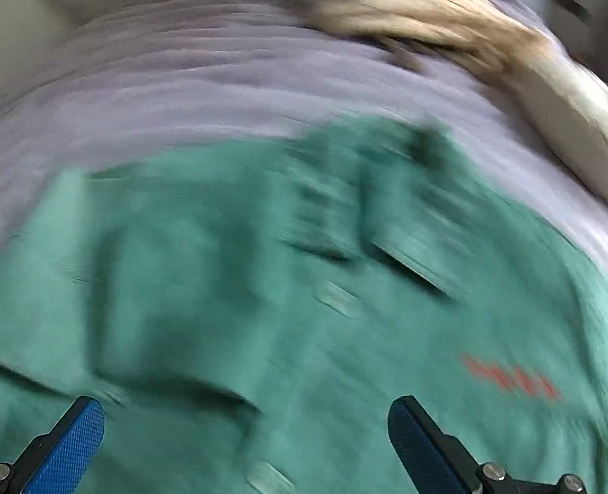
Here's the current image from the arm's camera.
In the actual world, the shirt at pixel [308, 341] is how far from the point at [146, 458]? 10.0 centimetres
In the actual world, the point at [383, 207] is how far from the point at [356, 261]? 5.0 centimetres
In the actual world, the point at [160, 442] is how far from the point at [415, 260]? 17.4 centimetres
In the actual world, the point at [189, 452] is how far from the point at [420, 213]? 20.1 centimetres
